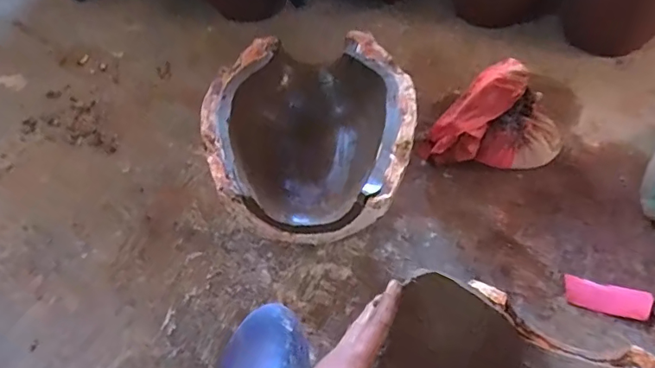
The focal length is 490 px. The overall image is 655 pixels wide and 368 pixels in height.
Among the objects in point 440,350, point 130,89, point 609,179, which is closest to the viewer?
point 440,350

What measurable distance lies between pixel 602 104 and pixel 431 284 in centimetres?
61.7

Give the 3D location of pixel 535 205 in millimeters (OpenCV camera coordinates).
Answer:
(322, 33, 758)

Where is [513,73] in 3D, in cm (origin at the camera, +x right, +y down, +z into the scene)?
(27.7, -16.4, 72.7)

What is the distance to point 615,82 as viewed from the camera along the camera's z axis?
95.8cm

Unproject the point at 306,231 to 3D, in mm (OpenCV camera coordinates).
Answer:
(-29, 65, 662)

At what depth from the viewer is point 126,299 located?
2.135ft

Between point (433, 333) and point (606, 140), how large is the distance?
0.551m

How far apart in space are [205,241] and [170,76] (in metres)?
0.394

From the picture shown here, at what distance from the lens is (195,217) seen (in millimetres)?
737

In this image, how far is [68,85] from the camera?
0.918m

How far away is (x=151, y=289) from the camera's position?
661mm

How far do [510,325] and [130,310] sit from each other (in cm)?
46.8

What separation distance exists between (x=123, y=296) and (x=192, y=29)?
2.012 feet

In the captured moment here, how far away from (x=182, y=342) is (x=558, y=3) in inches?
37.59

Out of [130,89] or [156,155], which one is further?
[130,89]

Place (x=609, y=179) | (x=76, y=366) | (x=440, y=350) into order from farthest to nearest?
1. (x=609, y=179)
2. (x=76, y=366)
3. (x=440, y=350)

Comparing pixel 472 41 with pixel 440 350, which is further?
pixel 472 41

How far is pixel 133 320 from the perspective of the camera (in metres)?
0.634

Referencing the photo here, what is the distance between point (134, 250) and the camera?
27.51 inches

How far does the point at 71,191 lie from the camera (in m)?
0.759

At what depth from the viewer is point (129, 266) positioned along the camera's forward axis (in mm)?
681

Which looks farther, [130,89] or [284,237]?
[130,89]
